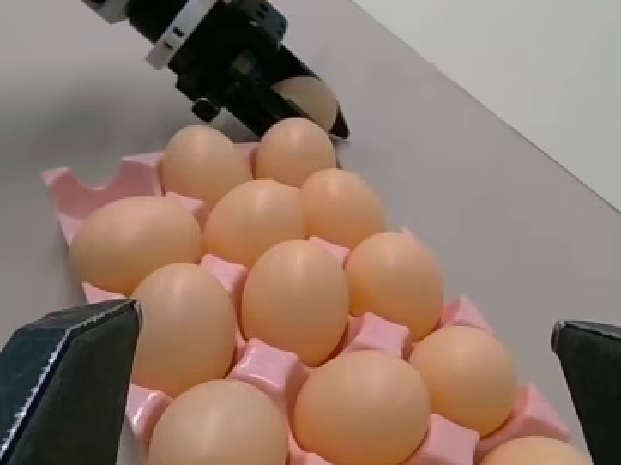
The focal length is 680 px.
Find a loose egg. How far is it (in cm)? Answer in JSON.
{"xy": [307, 103], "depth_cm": 37.5}
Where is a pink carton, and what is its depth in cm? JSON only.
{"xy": [90, 191], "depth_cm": 30.4}
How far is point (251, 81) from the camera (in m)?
0.351
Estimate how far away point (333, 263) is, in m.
0.254
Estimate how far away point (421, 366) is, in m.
0.233
